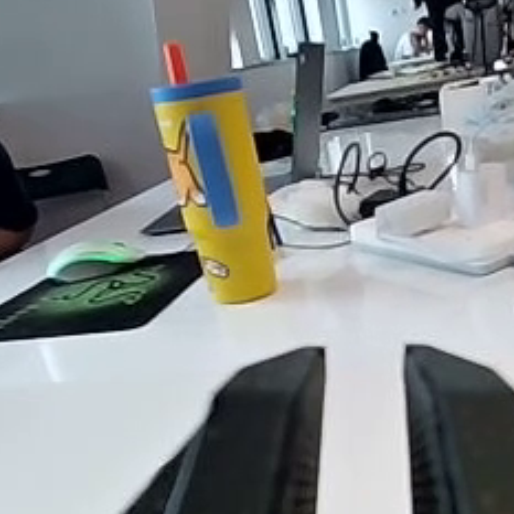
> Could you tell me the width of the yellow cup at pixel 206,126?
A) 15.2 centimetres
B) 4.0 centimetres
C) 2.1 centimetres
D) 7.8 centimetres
D
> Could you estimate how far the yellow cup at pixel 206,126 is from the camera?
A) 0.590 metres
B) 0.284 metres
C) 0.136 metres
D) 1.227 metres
A
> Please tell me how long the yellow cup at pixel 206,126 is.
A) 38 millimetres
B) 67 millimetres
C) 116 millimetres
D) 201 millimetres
D
